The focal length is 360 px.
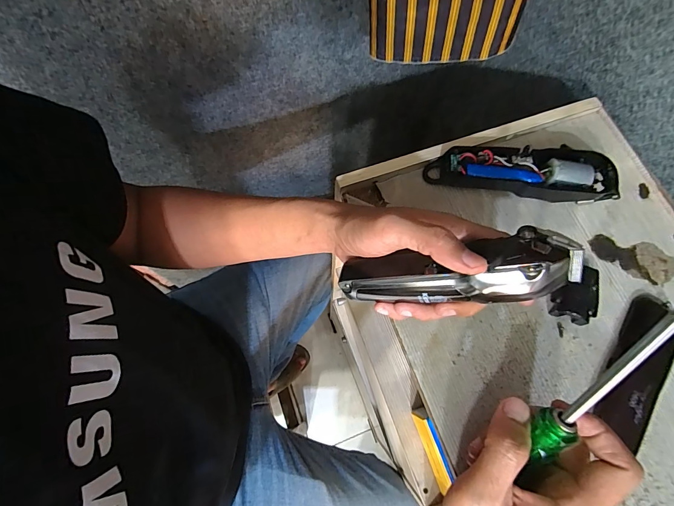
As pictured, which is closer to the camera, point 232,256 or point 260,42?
point 232,256

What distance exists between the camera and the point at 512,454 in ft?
0.694

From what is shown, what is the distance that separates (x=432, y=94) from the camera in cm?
67.1

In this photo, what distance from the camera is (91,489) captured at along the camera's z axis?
21.3 cm

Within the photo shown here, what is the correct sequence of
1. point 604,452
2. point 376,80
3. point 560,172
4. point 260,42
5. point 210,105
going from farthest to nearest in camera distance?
point 376,80
point 210,105
point 260,42
point 560,172
point 604,452

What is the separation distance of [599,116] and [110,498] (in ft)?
1.786

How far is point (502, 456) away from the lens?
0.698ft

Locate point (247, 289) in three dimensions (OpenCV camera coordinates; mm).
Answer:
(-156, 62, 622)

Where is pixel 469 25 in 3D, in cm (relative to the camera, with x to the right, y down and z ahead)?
(11.5, -19.9, 31.3)

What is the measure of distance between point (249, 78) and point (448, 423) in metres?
0.488

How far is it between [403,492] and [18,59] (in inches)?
32.10

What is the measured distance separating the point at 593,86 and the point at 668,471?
39.6cm

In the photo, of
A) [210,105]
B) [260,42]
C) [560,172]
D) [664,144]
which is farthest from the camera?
[210,105]

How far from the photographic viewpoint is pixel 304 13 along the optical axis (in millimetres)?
443

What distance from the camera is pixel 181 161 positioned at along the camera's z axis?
23.53 inches

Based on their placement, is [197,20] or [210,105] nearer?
[197,20]

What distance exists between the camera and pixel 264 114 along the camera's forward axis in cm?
57.7

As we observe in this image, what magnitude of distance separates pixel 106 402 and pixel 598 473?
0.311 m

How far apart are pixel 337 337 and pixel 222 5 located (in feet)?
3.178

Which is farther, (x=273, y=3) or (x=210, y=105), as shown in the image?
(x=210, y=105)

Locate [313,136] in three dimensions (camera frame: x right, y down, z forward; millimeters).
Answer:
(-45, -220, 677)

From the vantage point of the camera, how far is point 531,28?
1.562ft

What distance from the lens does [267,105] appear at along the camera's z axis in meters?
0.563
